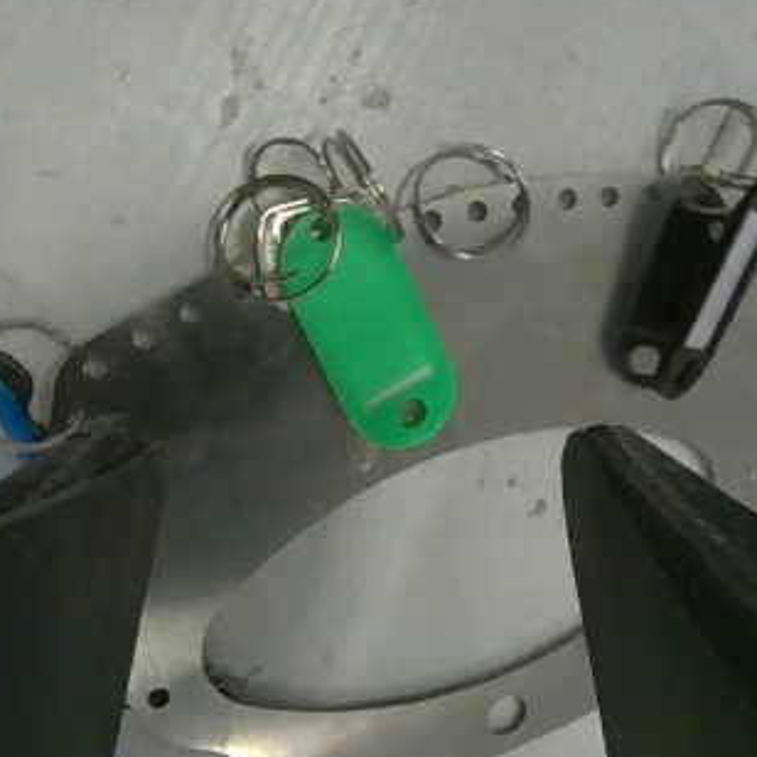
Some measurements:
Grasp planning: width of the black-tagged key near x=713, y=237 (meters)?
~0.020 m.

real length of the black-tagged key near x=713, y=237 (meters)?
~0.040 m.

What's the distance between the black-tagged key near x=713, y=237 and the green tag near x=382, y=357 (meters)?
~0.075 m.

